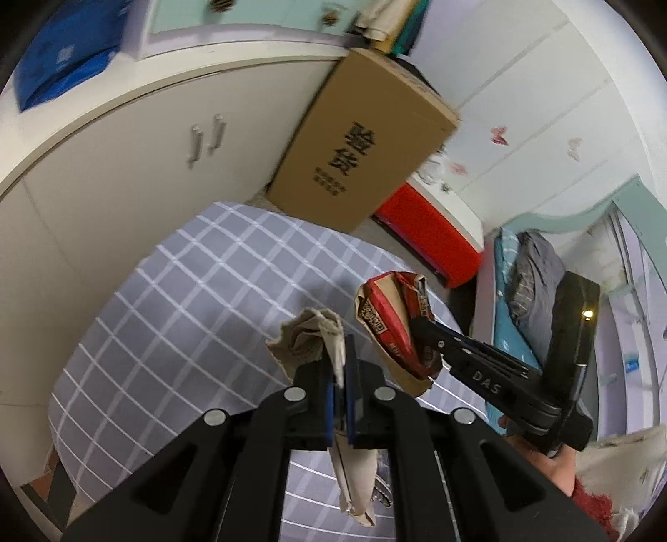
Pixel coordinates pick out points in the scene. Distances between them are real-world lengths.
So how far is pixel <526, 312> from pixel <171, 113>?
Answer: 152.5cm
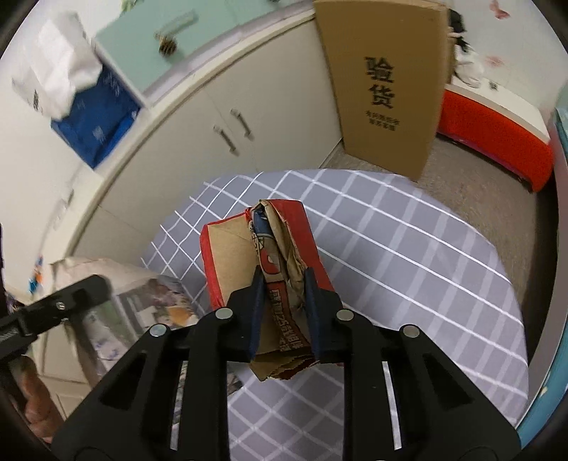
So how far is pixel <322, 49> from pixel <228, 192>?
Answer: 75.3cm
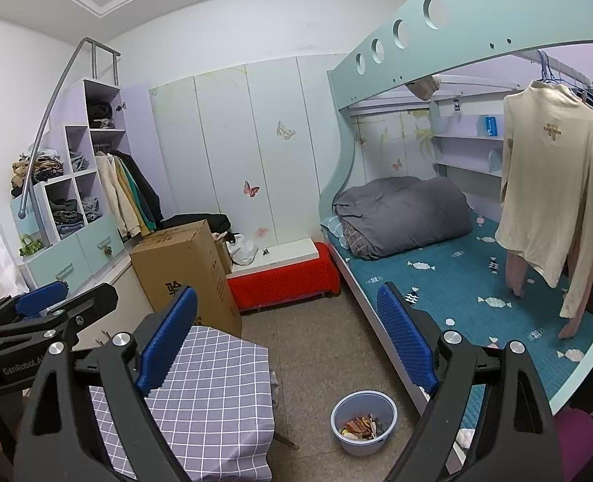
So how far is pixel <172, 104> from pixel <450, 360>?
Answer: 210.1cm
